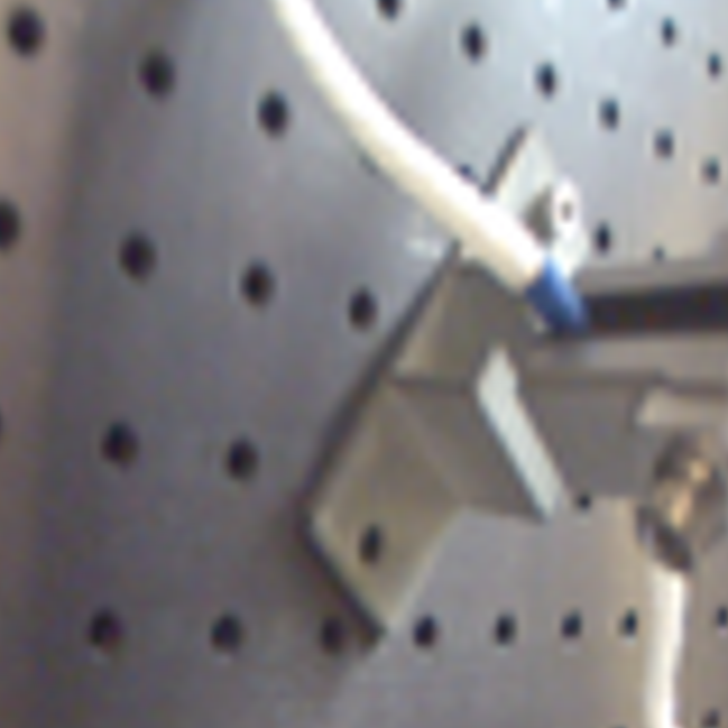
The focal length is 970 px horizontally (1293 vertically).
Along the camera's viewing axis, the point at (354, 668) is 0.19 m out.
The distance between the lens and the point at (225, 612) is 0.17 m.
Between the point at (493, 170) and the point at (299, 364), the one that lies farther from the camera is the point at (493, 170).
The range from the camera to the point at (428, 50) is 0.20 m.
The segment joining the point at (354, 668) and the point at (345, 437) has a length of 0.04 m.
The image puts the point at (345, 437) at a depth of 0.19 m.
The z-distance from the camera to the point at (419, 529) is 0.20 m.
